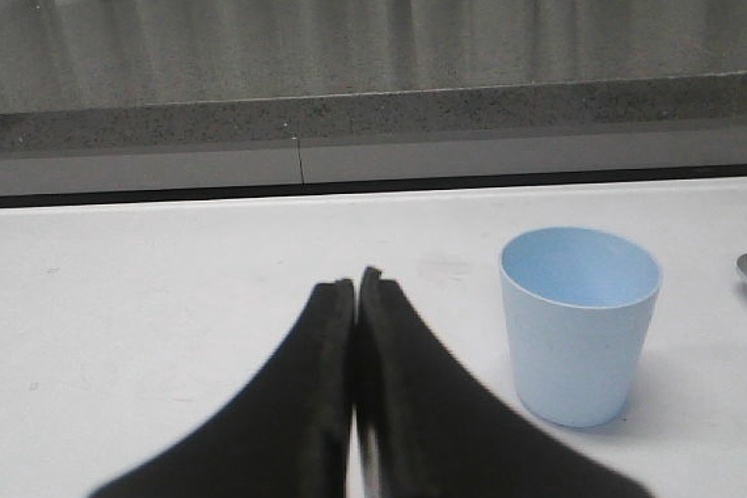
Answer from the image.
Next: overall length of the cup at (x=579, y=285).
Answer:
10.1 centimetres
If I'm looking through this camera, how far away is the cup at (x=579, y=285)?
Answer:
35.9 centimetres
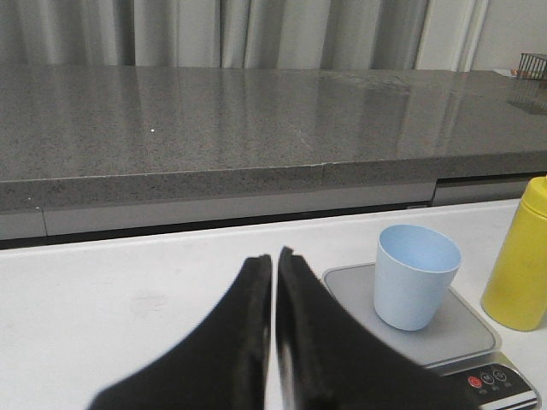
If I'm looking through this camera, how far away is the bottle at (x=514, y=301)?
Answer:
44.8 centimetres
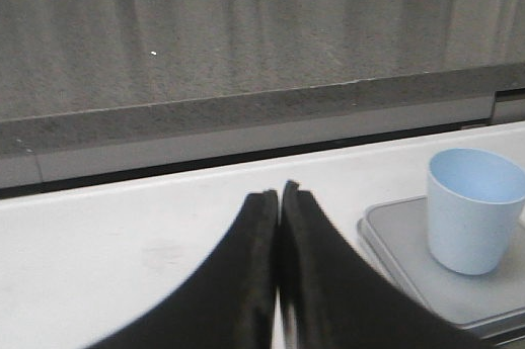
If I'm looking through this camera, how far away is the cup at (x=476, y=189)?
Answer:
40.8 centimetres
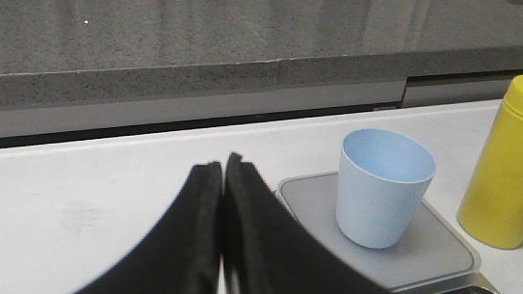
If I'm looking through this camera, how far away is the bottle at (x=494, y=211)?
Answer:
44.7 centimetres
